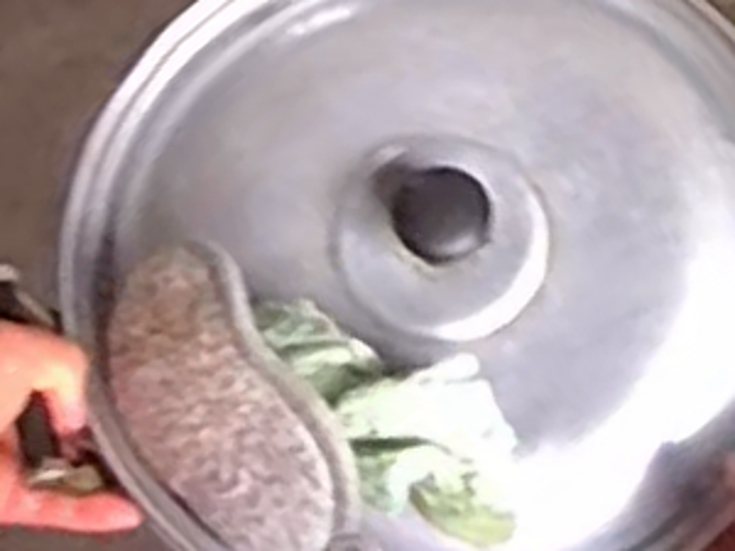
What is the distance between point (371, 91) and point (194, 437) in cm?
16.3

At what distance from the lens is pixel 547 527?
0.58 metres

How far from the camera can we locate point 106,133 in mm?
656

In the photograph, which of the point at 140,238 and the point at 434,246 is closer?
the point at 434,246

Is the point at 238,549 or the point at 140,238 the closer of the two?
the point at 238,549

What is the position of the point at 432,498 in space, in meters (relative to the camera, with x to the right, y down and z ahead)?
(0.023, 0.079, 0.555)

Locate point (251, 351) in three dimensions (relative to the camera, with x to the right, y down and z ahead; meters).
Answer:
(-0.040, 0.026, 0.548)

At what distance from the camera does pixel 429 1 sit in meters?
0.66

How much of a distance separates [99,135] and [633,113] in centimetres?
22.1

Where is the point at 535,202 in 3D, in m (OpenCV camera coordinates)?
(0.066, -0.029, 0.610)

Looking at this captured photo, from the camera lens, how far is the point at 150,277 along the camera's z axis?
58.2 cm

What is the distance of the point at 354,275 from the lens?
23.69 inches

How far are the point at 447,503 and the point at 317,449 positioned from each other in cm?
5.3

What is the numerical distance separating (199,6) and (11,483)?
0.22 m

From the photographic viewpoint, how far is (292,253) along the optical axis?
0.60 meters

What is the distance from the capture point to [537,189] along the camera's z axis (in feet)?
2.01

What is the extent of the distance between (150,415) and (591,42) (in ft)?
0.77

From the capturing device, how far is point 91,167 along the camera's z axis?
2.140 feet

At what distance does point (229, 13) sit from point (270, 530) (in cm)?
23.2

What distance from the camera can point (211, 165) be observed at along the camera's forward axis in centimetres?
63.9
